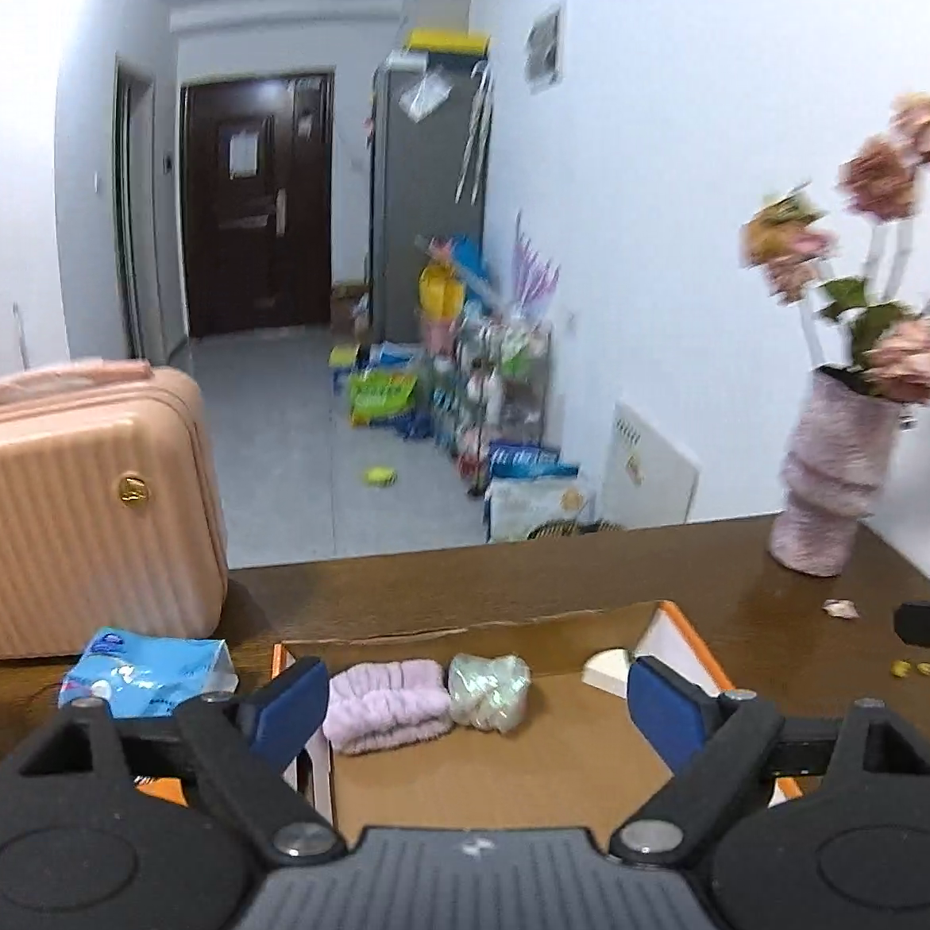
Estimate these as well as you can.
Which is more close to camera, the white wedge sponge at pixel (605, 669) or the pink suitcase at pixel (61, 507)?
The pink suitcase.
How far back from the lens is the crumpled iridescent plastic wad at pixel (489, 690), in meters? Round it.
0.43 meters.
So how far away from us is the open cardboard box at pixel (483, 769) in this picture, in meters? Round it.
0.42 meters.
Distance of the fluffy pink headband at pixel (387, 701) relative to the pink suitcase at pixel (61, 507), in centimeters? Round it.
30 centimeters.
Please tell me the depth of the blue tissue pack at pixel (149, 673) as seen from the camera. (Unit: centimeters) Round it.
39 centimeters.
